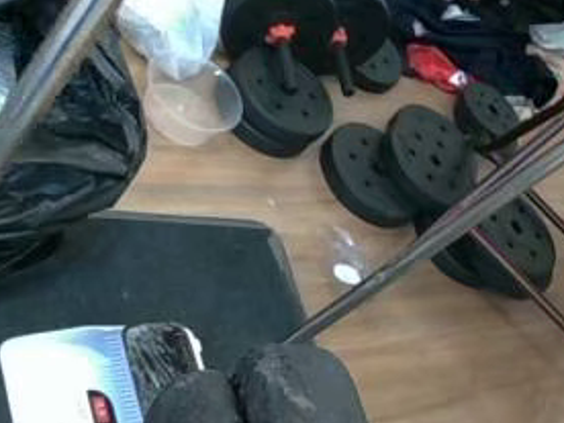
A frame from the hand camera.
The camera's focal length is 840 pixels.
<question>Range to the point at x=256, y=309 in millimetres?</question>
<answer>1081 mm.</answer>
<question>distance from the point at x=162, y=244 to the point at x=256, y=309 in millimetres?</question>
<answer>151 mm.</answer>
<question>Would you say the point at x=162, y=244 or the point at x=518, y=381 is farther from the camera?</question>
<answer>The point at x=518, y=381.</answer>
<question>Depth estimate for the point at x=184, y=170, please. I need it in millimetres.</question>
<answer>1157 mm.</answer>
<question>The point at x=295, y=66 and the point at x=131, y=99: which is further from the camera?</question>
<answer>The point at x=295, y=66.</answer>
